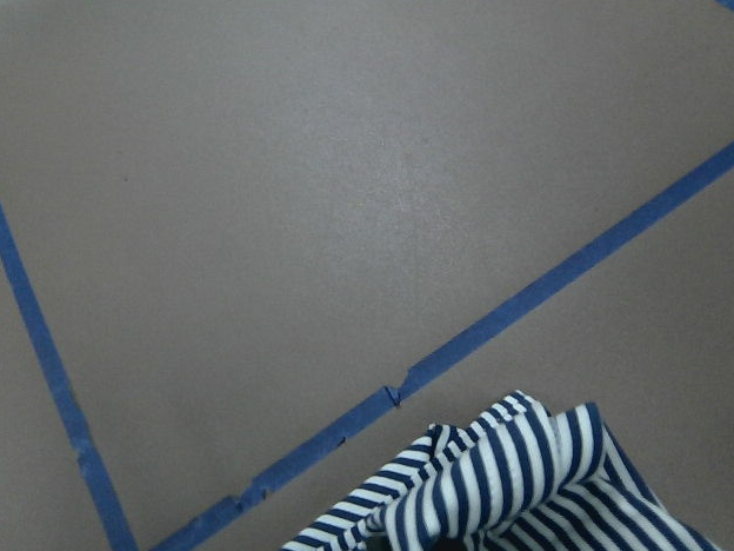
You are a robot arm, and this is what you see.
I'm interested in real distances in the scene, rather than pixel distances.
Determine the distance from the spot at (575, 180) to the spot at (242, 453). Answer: Approx. 20 cm
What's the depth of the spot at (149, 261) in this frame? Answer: Approx. 28 cm
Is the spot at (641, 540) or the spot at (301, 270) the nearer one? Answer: The spot at (641, 540)
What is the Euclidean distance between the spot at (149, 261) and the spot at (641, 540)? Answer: Approx. 25 cm
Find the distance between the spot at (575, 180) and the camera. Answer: Approx. 26 cm
